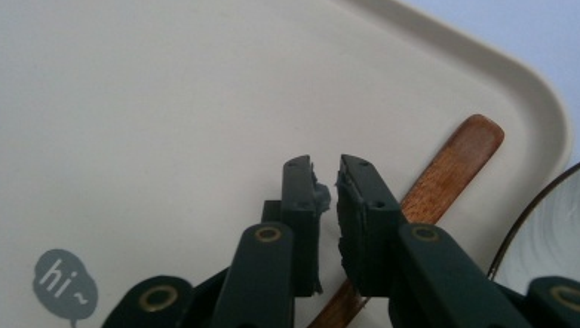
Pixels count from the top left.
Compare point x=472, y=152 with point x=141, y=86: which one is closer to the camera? point x=472, y=152
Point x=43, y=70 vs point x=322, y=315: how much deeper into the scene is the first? approx. 2.5 in
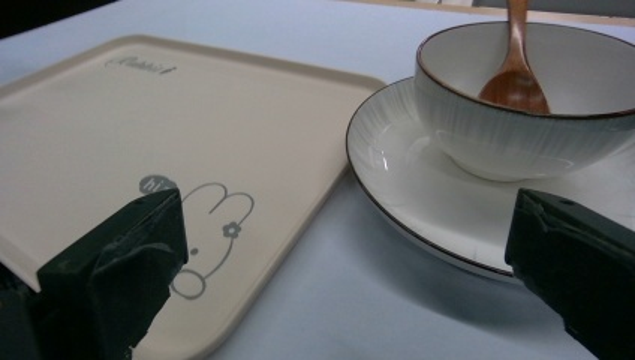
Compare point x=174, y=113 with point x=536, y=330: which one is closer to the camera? point x=536, y=330
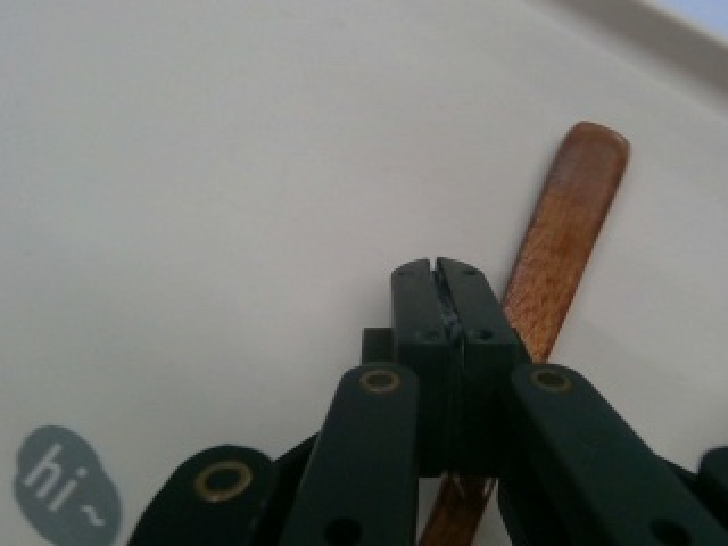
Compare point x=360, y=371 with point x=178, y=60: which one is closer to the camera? point x=360, y=371
